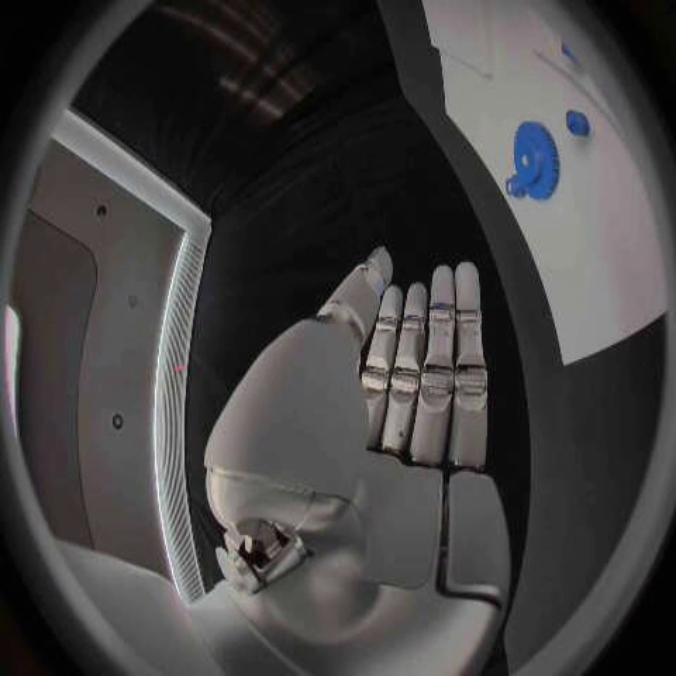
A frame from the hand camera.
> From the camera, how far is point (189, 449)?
approx. 1047 millimetres
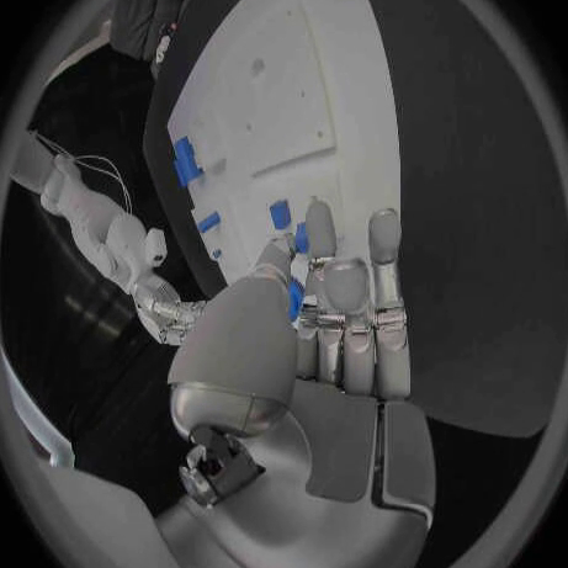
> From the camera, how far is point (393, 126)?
approx. 84 millimetres
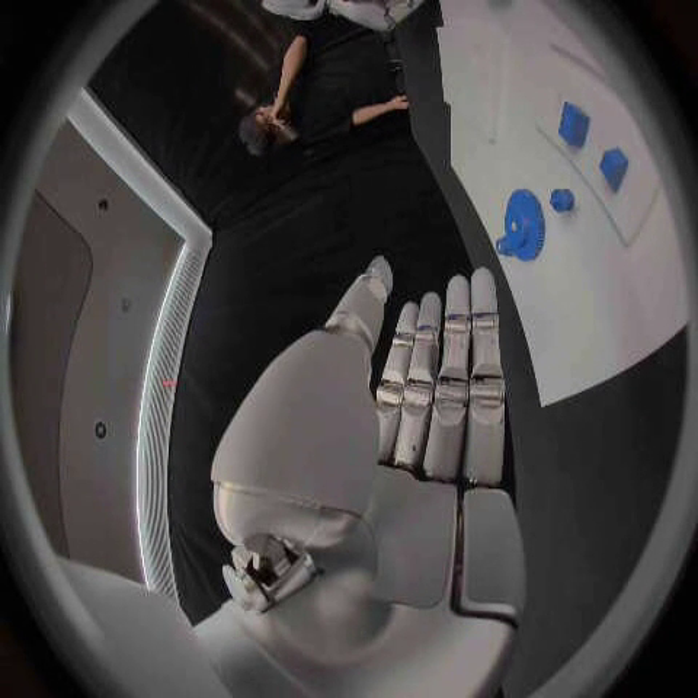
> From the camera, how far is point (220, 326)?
approx. 1034 millimetres
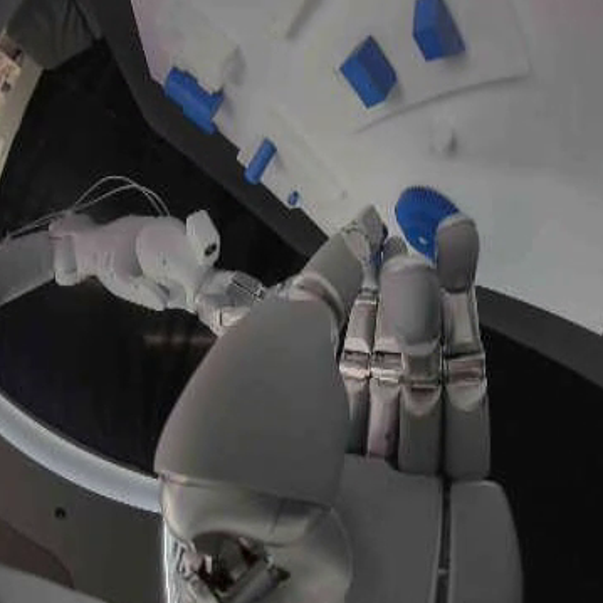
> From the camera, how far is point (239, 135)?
approx. 254 millimetres
